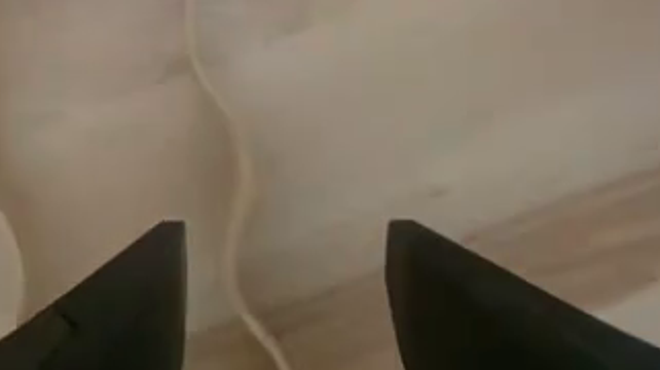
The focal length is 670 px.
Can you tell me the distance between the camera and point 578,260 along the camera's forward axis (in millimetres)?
172

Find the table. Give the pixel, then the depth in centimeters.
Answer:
(601, 1), 16.6 centimeters

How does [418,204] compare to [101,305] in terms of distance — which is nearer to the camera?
[101,305]

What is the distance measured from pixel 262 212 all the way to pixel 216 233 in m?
0.011

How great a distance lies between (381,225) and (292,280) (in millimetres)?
24

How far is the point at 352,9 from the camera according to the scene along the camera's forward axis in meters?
0.152

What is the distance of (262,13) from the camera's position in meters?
0.147

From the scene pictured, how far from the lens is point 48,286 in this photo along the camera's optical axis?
0.142 meters

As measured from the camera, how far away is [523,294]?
0.083 metres

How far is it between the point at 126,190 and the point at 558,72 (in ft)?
0.344

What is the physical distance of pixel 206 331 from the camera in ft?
0.498

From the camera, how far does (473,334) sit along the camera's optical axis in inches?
3.18

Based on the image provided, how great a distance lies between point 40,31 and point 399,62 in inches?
3.21

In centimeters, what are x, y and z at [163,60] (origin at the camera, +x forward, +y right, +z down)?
(14.3, -3.7, -2.8)

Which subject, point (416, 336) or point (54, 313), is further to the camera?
point (416, 336)

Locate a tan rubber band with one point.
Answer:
(87,126)

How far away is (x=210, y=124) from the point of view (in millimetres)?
147

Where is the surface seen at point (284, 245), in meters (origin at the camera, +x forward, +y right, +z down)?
(0.154, -0.011, 0.014)

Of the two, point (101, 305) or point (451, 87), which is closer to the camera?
point (101, 305)
